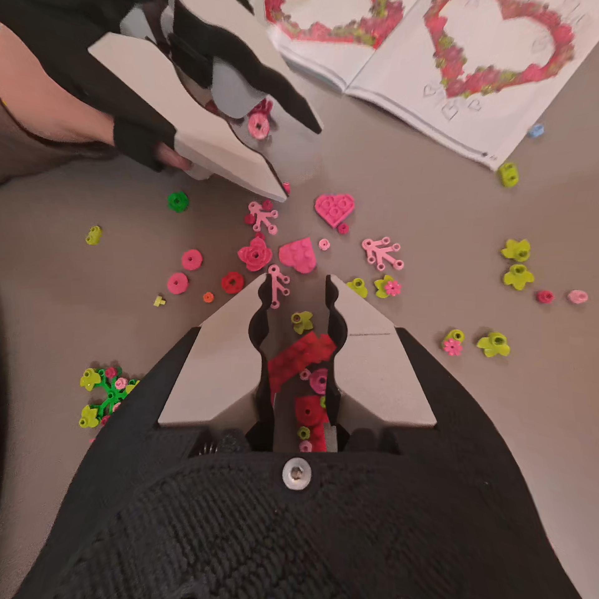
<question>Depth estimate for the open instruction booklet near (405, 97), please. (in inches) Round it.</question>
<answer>Roughly 7 in.</answer>
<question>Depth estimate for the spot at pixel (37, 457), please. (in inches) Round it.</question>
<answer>Roughly 7 in.</answer>
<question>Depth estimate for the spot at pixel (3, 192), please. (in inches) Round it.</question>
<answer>Roughly 9 in.</answer>
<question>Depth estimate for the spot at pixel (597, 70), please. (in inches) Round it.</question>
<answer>Roughly 7 in.</answer>
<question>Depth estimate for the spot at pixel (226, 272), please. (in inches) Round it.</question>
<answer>Roughly 7 in.</answer>
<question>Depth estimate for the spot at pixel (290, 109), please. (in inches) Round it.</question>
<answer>Roughly 6 in.</answer>
